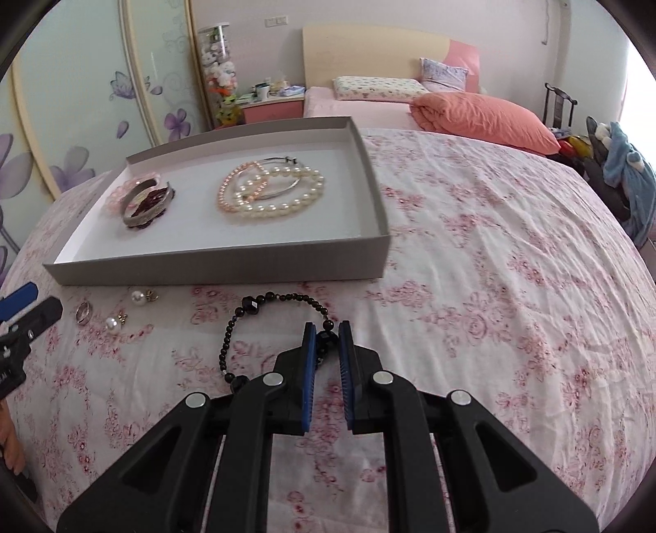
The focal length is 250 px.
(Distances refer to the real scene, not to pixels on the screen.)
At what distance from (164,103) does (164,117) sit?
101 millimetres

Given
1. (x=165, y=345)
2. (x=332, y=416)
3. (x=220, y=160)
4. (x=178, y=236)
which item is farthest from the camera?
(x=220, y=160)

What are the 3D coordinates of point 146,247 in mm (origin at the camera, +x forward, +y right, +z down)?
(176, -155, -16)

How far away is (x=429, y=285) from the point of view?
14.5cm

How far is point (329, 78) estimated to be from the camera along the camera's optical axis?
5.137 ft

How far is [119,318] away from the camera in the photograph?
13.3 centimetres

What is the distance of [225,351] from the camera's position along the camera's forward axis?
0.121 meters

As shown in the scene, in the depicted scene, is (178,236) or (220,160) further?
(220,160)

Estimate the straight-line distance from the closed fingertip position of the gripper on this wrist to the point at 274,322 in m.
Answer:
0.031

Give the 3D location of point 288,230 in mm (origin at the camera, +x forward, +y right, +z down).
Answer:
(177, -28, -26)

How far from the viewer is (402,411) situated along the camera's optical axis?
57 mm

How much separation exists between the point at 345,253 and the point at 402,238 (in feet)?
0.205

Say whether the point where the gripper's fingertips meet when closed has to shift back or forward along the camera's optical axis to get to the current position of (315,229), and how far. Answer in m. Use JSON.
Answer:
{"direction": "forward", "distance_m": 0.047}

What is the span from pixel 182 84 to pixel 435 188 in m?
2.002

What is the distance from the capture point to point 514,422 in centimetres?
8.5

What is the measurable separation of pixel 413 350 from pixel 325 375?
47 millimetres

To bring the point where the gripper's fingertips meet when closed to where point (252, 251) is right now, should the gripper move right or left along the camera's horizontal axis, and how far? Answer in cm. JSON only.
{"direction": "left", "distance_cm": 3.9}

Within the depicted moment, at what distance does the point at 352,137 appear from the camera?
24.3 centimetres

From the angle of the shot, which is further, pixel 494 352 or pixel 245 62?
pixel 245 62

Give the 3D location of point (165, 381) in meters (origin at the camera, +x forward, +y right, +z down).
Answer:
(0.109, -0.090, 0.064)

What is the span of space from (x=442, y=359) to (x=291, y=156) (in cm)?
23.6

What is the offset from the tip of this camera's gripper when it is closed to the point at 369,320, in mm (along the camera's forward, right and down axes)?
(4, 22, -8)

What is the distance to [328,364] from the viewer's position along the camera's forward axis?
11.8 cm

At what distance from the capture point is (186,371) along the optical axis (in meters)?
0.114

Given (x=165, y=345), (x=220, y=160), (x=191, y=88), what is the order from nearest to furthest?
(x=165, y=345), (x=220, y=160), (x=191, y=88)

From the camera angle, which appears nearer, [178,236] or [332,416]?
[332,416]

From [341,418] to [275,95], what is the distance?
1.987 metres
